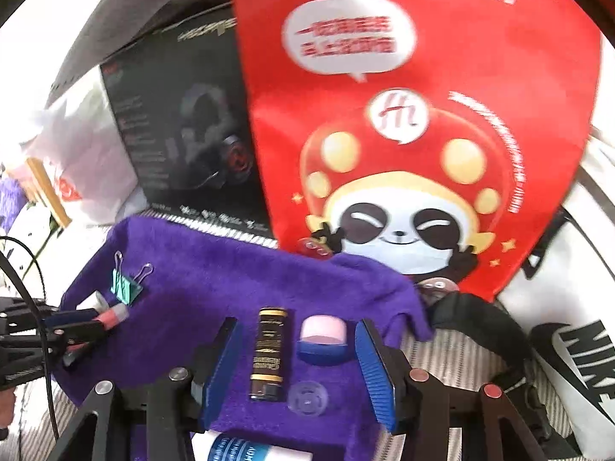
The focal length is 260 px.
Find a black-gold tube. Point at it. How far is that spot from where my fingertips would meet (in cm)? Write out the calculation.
Where the fingertips would meet: at (301, 328), depth: about 12.9 cm
Black-gold tube: at (269, 359), depth: about 18.4 cm
Ahead = object depth - fingertip depth = 18.4 - 12.9 = 5.5 cm
Right of the fingertips: about -2.3 cm
Down from the fingertips: about 4.0 cm
Total distance = sqrt(ahead^2 + right^2 + down^2) = sqrt(5.5^2 + (-2.3)^2 + 4.0^2) = 7.2 cm
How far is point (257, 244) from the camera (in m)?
0.229
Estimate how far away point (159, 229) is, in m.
0.263
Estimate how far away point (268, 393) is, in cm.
16.7
